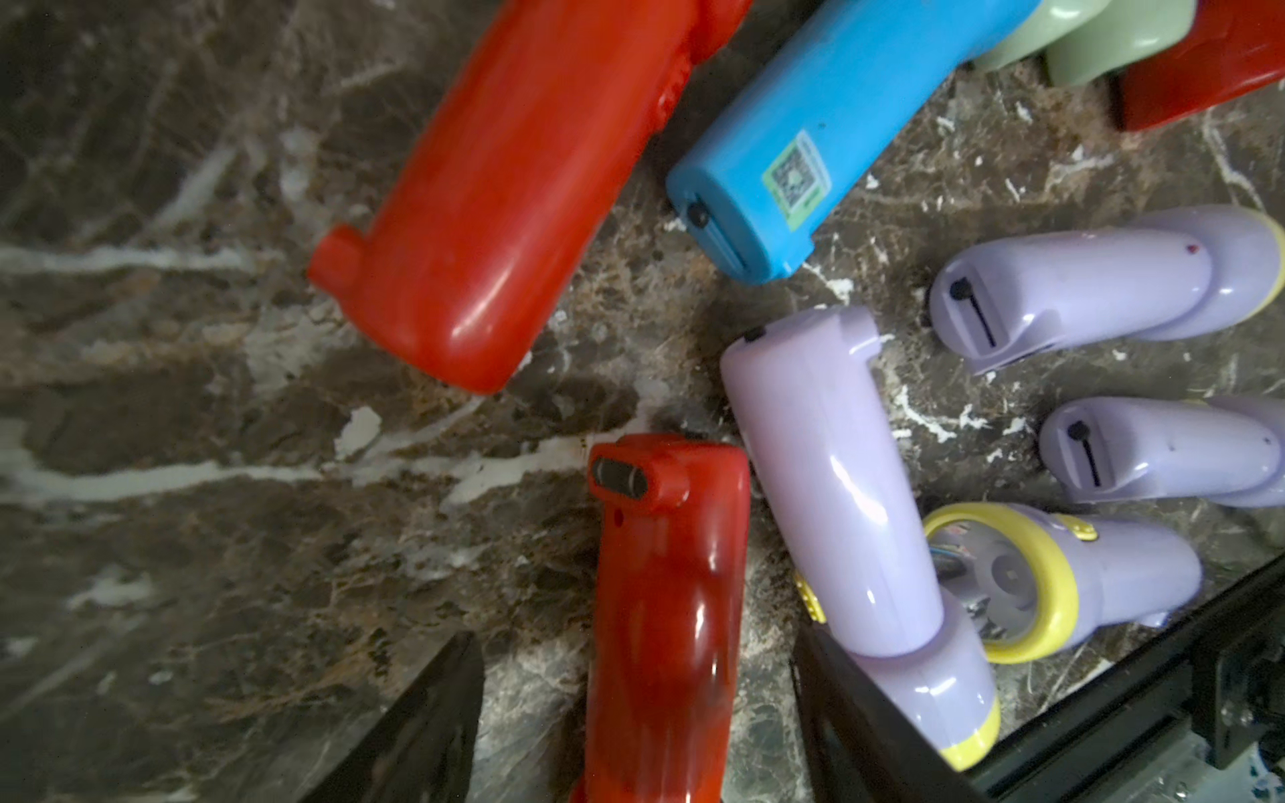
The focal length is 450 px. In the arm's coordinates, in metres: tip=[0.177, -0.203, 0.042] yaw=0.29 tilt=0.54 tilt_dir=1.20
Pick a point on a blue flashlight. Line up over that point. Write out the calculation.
Blue flashlight: at (834, 125)
Where the gripper would land: (627, 639)
Offset right in the picture ~ 0.048 m
Offset up in the picture ~ 0.110 m
Picture right, in the arm's axes = (cos(yaw), sin(yaw)) = (cos(0.29), sin(0.29)) = (0.958, 0.286)
Picture up, in the arm's axes = (-sin(yaw), cos(yaw)) = (-0.286, 0.958)
Move = offset right * picture right + offset up * picture up = 0.048 * (0.958, 0.286) + 0.110 * (-0.286, 0.958) = (0.015, 0.119) m
Goal = tip + move = (0.177, -0.203) + (0.015, 0.119) = (0.192, -0.084) m
Length of the move = sqrt(0.015**2 + 0.119**2) = 0.120 m
Lined up already (within 0.02 m)? 0.120 >= 0.02, so no
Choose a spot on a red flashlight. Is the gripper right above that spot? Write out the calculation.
Red flashlight: at (667, 590)
Where the gripper would land: (627, 639)
Offset right in the picture ~ 0.007 m
Offset up in the picture ~ 0.010 m
Picture right, in the arm's axes = (cos(yaw), sin(yaw)) = (cos(0.29), sin(0.29)) = (0.958, 0.286)
Picture up, in the arm's axes = (-sin(yaw), cos(yaw)) = (-0.286, 0.958)
Move = offset right * picture right + offset up * picture up = 0.007 * (0.958, 0.286) + 0.010 * (-0.286, 0.958) = (0.004, 0.012) m
Goal = tip + move = (0.177, -0.203) + (0.004, 0.012) = (0.181, -0.191) m
Length of the move = sqrt(0.004**2 + 0.012**2) = 0.013 m
Lined up (within 0.02 m)? 0.013 < 0.02, so yes
